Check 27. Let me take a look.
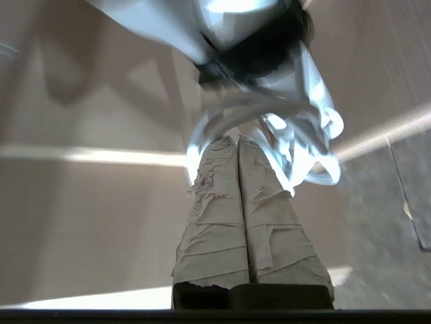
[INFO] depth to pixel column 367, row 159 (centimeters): 31.3
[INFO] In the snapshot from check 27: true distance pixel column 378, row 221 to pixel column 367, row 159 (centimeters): 6.6
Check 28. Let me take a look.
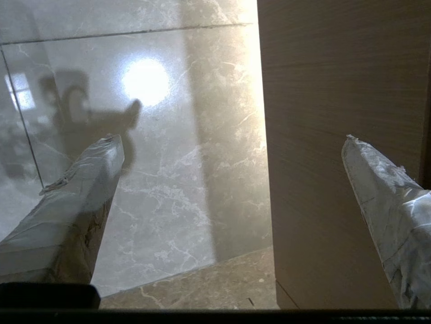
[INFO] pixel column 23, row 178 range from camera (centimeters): 56.0
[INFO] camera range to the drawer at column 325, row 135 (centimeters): 33.4
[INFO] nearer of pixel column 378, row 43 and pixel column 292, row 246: pixel column 378, row 43
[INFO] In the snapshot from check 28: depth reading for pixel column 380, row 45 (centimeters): 24.3
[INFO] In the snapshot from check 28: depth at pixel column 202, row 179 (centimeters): 68.3
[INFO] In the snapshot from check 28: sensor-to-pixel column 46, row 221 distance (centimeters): 7.2
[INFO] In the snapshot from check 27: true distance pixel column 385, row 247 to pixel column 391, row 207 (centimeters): 4.1
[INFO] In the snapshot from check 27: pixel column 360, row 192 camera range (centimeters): 31.9
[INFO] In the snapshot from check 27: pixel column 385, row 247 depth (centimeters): 28.6
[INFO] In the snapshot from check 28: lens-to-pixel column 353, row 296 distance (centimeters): 34.4
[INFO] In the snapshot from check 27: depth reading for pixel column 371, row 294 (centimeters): 29.6
